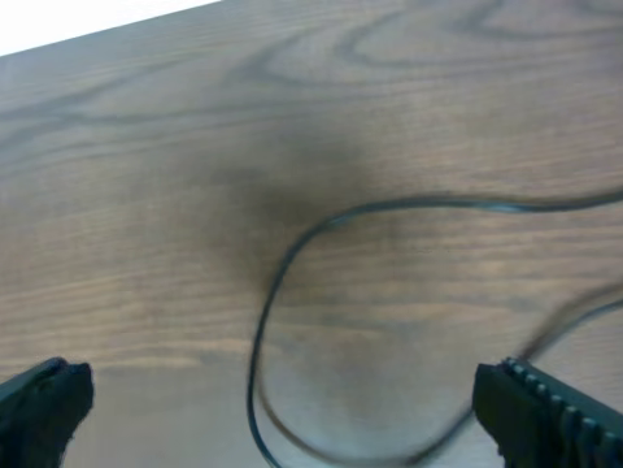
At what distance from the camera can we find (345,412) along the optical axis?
28.2 cm

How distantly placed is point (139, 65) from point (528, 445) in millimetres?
440

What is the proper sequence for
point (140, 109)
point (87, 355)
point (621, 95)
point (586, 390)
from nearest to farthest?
point (586, 390) < point (87, 355) < point (621, 95) < point (140, 109)

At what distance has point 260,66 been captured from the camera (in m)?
0.389

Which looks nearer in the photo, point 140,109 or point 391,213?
point 391,213

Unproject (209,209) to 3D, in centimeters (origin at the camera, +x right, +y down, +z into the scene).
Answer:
(-8.4, -2.0, 34.4)

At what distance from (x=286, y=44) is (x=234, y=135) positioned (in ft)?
0.348

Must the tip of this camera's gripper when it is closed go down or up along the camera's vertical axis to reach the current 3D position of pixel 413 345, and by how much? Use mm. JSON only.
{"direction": "down", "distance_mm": 42}

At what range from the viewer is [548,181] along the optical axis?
32.2 centimetres

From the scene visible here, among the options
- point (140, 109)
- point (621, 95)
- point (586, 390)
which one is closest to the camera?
point (586, 390)

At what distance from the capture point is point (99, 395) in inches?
11.85

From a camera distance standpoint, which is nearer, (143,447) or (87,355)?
(143,447)

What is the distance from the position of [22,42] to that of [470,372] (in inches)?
20.70

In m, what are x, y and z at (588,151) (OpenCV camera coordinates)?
(0.208, -0.062, 0.327)

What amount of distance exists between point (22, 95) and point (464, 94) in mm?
426

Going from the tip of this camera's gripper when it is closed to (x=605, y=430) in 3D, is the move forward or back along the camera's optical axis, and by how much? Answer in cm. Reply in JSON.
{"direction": "back", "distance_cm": 2.7}

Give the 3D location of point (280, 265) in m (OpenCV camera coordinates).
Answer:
(-0.024, 0.024, 0.321)

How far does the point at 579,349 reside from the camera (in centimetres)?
28.2

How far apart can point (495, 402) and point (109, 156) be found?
0.374 m

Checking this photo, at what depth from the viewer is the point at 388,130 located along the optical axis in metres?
0.352

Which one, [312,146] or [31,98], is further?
[31,98]

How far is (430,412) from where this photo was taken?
0.277 meters

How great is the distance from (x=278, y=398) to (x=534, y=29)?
1.208 ft

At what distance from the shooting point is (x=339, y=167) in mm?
345

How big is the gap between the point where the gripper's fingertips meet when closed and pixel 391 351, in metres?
0.212

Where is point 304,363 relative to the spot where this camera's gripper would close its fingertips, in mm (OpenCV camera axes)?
(1, 57, 200)

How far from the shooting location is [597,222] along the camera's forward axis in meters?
0.308
